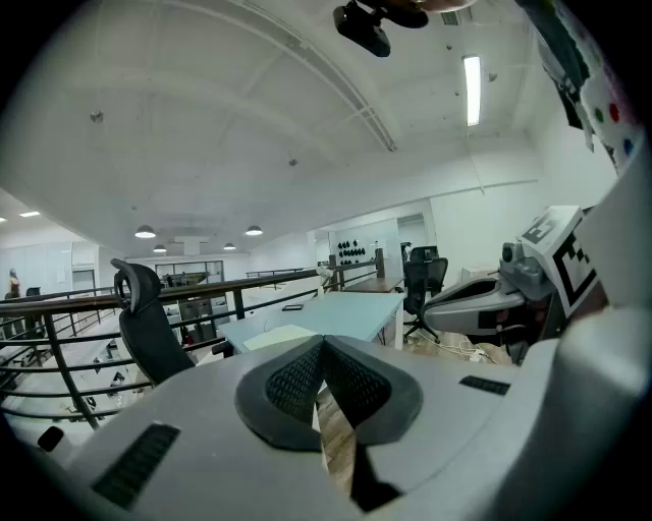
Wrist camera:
(1) Which is further into the scene, pixel (221,169) or pixel (314,177)? Answer in a sentence.
Solution: Between pixel (314,177) and pixel (221,169), the one that lies farther from the camera is pixel (314,177).
(2) Tell me the distance from the camera to pixel (323,224). (Unit: meters) Answer in a sentence.
Solution: The z-distance from the camera to pixel (323,224) is 4.14 m.
(3) Need depth of pixel (342,188) from the camera. (Unit: meters) Answer in a sentence.
Solution: The range from the camera to pixel (342,188) is 3.68 m.
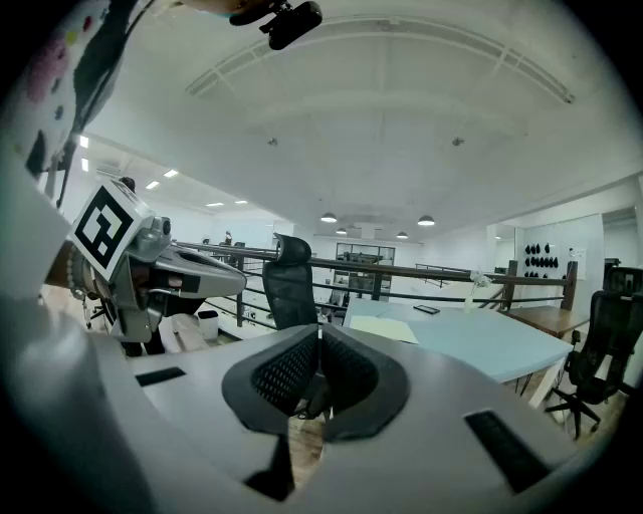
(4) Which is further into the scene, pixel (412,308) or pixel (290,343)? Answer in a sentence.
Solution: Between pixel (290,343) and pixel (412,308), the one that lies farther from the camera is pixel (412,308).
(5) Tell me the distance from the camera to pixel (234,330). (Unit: meters) Answer in a sentence.
Solution: The z-distance from the camera to pixel (234,330) is 1.42 m.
(6) Need depth of pixel (348,135) from the camera. (Unit: meters) Answer in a sentence.
Solution: The range from the camera to pixel (348,135) is 2.69 m.
